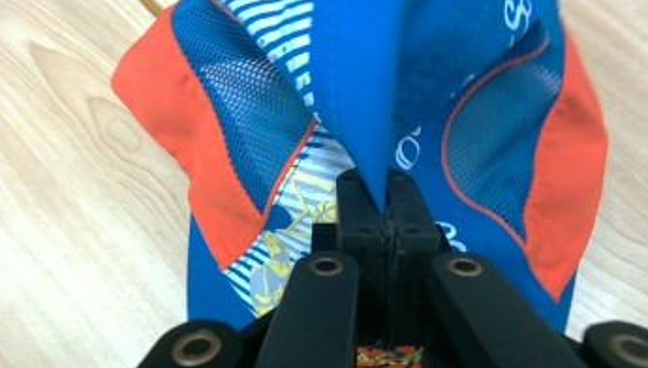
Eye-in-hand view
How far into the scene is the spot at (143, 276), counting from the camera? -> approx. 8.3 inches
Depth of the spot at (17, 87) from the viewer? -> approx. 9.6 inches
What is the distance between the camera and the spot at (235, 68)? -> approx. 5.0 inches
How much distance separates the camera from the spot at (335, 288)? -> approx. 2.6 inches
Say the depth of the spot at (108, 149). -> approx. 9.0 inches
